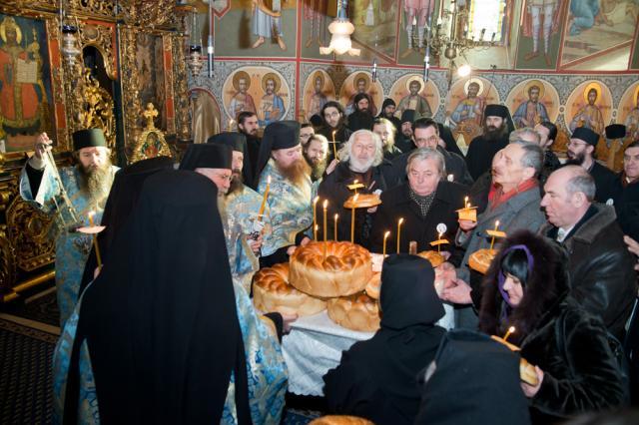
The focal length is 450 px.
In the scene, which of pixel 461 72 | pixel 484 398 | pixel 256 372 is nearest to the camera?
pixel 484 398

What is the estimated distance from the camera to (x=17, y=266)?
18.9ft

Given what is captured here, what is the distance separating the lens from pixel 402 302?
1.93 metres

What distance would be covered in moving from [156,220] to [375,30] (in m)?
11.8

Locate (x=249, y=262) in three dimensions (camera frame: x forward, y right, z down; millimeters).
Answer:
(3324, -514, 369)

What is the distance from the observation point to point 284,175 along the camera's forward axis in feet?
14.9

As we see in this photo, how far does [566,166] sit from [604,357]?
1485 mm

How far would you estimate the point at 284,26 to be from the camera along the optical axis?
33.4ft

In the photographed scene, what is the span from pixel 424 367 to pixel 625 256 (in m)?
1.59

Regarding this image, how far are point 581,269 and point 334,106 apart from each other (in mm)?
5758

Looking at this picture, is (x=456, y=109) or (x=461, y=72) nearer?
(x=461, y=72)

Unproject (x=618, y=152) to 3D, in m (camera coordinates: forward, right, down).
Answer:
(10.59, 6.96, -1.41)

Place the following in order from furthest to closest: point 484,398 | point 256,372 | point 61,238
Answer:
point 61,238 > point 256,372 > point 484,398

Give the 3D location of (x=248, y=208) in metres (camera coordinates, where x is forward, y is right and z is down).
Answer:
(3.83, -0.60, -0.04)

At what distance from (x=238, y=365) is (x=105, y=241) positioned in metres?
1.45

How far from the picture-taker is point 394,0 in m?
12.1

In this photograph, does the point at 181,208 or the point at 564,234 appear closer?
the point at 181,208

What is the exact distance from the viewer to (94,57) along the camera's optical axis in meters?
7.36

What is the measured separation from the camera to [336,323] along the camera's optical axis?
9.52 ft

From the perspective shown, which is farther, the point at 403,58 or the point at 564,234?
the point at 403,58

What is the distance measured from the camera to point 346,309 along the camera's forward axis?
2.79 m

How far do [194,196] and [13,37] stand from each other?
17.6 feet

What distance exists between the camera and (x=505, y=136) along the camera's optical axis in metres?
7.41
